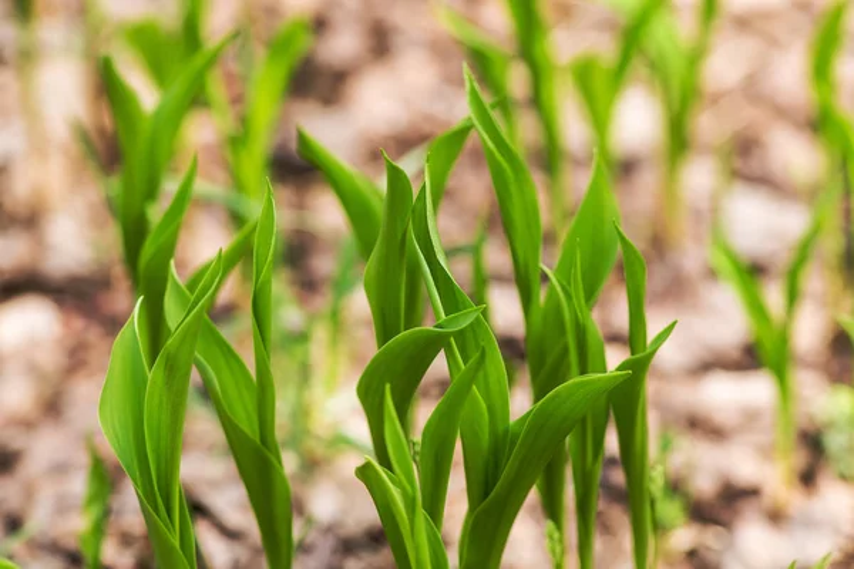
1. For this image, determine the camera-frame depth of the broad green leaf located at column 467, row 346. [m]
0.441 m
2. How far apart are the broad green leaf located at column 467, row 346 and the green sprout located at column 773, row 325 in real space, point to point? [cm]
14.9 cm
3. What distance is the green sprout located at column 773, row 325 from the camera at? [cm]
54.5 cm
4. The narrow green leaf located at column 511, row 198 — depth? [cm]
46.2 cm
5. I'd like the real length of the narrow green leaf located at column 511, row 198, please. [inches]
2.9 in
